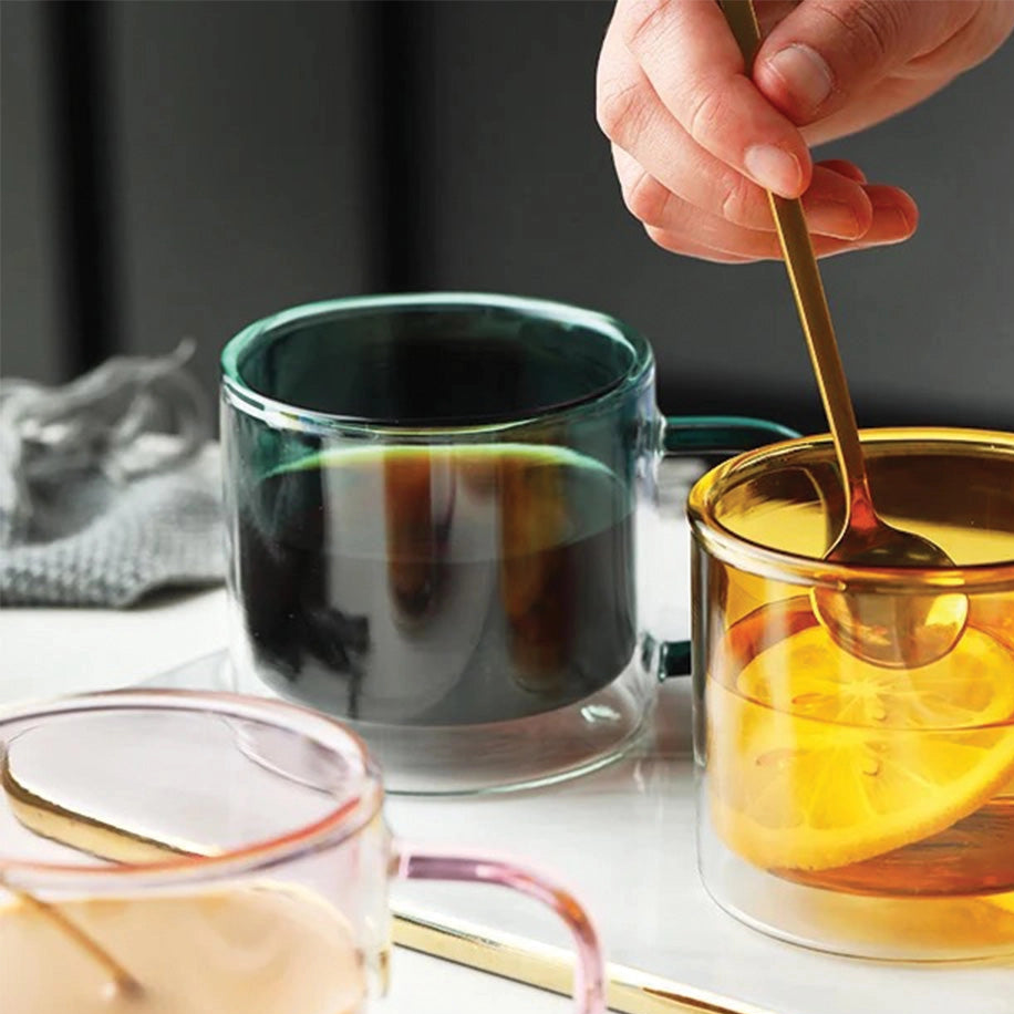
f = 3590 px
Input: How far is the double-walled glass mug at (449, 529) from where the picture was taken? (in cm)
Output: around 73.5 centimeters
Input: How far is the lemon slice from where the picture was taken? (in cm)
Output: around 65.2 centimeters
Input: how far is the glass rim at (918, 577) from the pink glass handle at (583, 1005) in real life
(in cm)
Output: around 10.6 centimeters
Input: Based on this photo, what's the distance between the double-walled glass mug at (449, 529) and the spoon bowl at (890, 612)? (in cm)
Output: around 12.7 centimeters
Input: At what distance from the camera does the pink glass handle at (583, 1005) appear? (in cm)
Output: around 58.6 centimeters
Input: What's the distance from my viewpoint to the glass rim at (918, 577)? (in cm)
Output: around 63.8 centimeters
